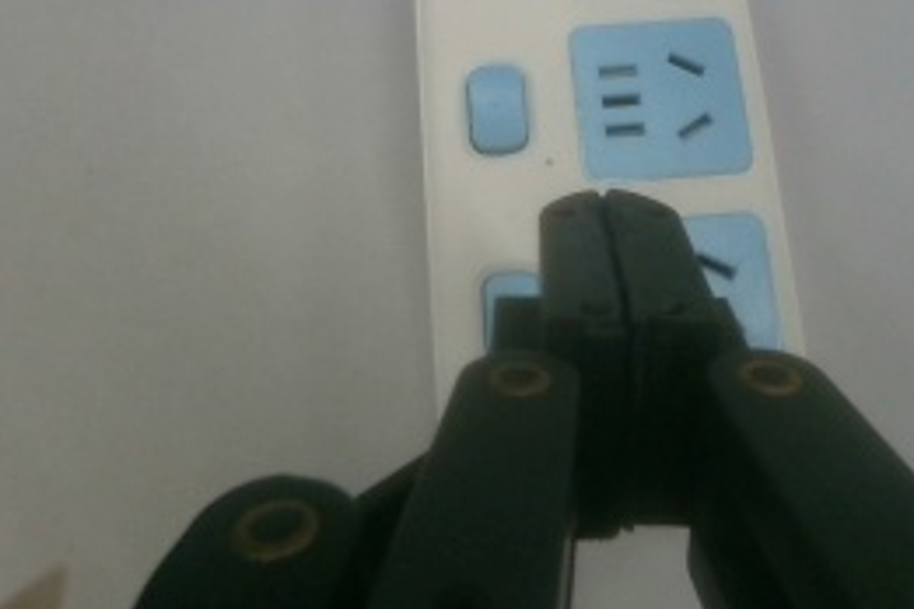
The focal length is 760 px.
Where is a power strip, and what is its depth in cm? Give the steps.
Location: (583, 26)
Opposite edges: (421, 91), (755, 48)
Size in the image = √((755 − 421)² + (91 − 48)²) = 337 px
True size ≈ 7.0 cm
Depth = focal length × true size ÷ size in the image = 760 × 7.0 ÷ 337 = 15.8 cm
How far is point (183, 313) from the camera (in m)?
0.170
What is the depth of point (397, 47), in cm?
18.6
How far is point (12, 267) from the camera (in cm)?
17.2
